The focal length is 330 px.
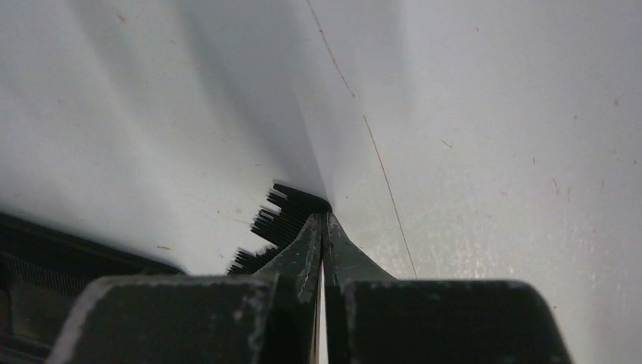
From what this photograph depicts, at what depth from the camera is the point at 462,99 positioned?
125mm

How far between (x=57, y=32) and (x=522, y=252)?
0.220m

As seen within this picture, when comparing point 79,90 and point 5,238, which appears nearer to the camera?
point 79,90

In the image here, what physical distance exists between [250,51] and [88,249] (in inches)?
5.21

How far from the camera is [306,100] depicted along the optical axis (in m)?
0.129

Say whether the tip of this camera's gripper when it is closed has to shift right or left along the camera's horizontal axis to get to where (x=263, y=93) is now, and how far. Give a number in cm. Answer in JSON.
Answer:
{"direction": "left", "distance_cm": 2.3}

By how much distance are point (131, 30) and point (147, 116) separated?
0.108 ft

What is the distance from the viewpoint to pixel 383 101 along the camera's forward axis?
0.128 meters

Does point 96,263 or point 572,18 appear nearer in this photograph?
point 572,18

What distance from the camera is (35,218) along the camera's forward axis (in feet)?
0.542

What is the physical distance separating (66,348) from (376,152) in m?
0.119

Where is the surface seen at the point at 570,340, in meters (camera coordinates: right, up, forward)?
(0.134, -0.085, 0.175)

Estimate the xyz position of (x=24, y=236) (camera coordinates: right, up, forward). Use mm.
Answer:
(-150, -26, 161)

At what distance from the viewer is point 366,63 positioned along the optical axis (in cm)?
12.2

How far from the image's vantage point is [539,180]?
137 mm

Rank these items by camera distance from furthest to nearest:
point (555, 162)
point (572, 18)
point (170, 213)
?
point (170, 213) → point (555, 162) → point (572, 18)

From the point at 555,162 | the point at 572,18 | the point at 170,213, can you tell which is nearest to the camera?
the point at 572,18

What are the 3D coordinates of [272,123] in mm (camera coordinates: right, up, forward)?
(-21, 25, 135)

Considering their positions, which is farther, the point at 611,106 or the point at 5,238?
the point at 5,238

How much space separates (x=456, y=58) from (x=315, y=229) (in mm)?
82

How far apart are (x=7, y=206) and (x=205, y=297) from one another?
0.647 ft

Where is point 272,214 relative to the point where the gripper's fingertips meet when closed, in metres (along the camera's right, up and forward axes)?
(-0.024, 0.002, 0.004)

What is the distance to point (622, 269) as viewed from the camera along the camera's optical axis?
0.502 ft

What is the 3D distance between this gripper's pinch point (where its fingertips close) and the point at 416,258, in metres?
0.051

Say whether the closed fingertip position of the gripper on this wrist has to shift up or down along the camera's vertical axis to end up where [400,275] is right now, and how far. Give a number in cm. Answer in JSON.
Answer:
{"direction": "down", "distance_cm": 3.0}

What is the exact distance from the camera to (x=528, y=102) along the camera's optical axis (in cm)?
12.4

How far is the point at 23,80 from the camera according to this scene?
0.134 m
